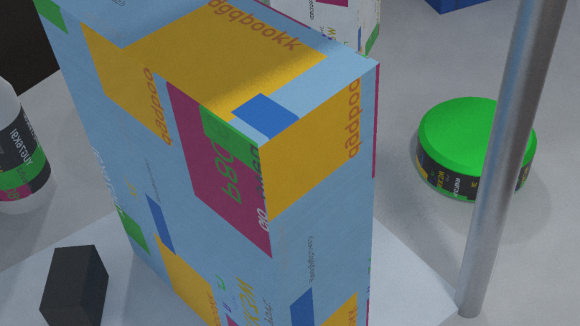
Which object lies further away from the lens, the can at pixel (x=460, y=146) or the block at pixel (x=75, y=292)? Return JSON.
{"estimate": "can"}
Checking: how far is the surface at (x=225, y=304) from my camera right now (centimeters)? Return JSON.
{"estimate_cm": 34.0}
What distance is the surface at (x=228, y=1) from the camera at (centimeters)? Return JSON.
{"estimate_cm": 27.0}
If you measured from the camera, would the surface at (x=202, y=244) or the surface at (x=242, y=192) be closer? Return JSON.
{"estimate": "surface at (x=242, y=192)"}
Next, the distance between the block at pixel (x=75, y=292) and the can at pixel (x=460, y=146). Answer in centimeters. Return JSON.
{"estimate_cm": 27.6}
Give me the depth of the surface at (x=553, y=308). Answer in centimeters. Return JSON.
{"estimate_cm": 39.4}
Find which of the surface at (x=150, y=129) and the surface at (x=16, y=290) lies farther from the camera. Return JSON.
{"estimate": "surface at (x=16, y=290)"}
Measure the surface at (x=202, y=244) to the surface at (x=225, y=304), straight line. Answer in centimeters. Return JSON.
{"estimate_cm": 4.7}
